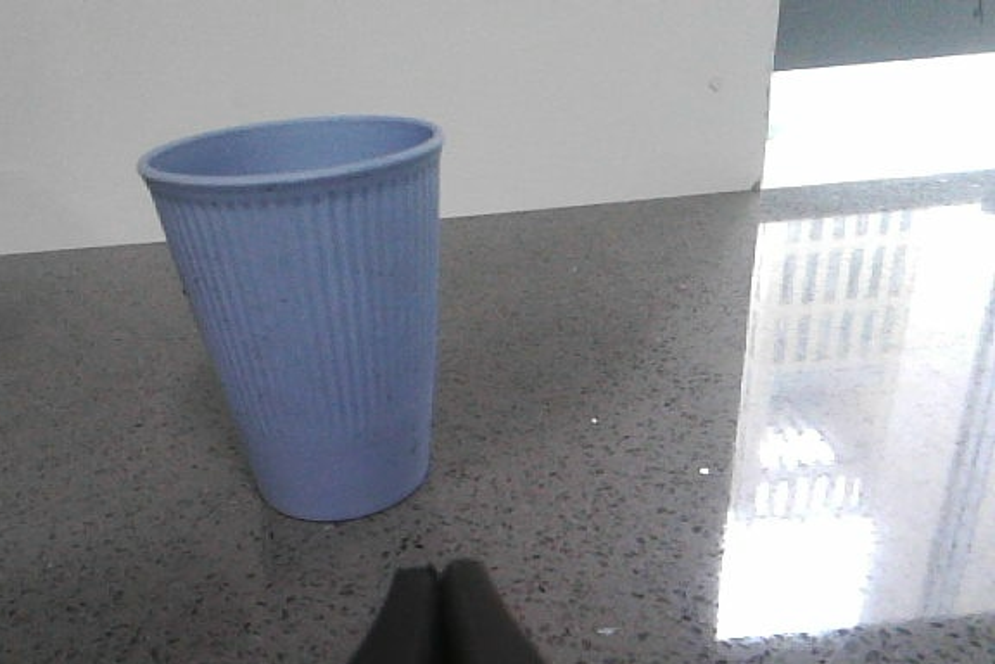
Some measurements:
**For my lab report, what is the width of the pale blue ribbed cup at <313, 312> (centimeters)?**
6.8 cm

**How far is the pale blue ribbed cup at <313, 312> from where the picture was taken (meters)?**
0.218 m

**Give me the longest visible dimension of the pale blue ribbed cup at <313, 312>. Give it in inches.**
4.9 in

